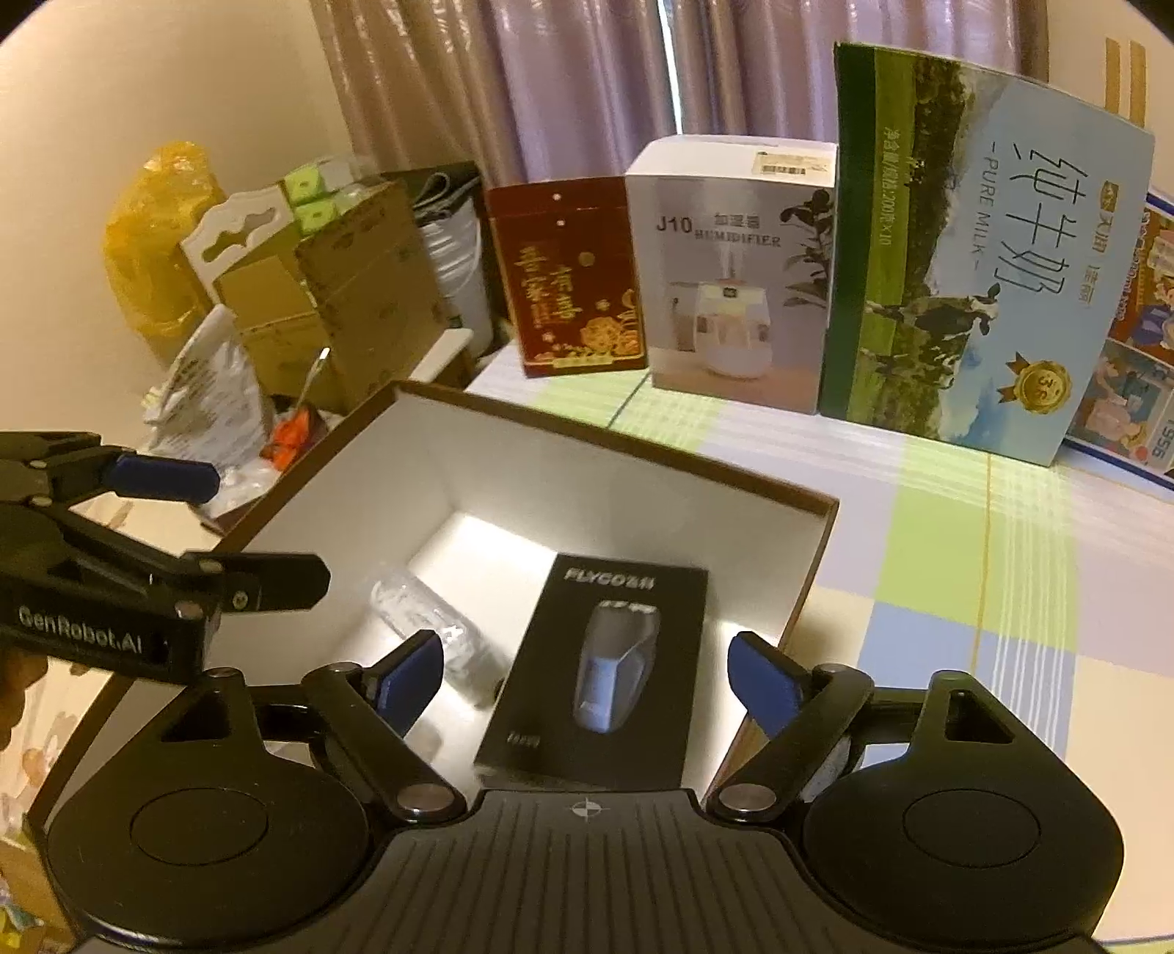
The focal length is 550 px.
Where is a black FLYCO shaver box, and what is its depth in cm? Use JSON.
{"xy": [596, 697], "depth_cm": 21.0}
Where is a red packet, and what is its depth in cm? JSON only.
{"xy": [564, 236], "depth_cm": 36.4}
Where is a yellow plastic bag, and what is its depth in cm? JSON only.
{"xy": [161, 296], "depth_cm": 92.4}
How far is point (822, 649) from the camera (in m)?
0.268
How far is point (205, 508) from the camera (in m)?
0.803
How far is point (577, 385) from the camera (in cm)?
44.7
